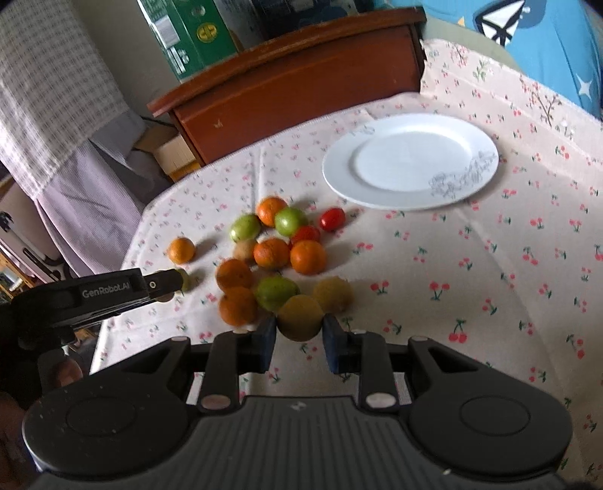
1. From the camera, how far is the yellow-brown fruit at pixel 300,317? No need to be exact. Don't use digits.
fourteen centimetres
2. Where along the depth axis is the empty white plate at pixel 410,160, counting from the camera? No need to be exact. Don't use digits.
twenty-eight centimetres
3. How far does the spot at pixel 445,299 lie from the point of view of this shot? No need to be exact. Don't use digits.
seventeen centimetres
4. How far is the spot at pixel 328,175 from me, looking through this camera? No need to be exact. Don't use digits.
thirty centimetres
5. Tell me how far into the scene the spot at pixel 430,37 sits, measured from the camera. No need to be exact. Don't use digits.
thirty-two centimetres
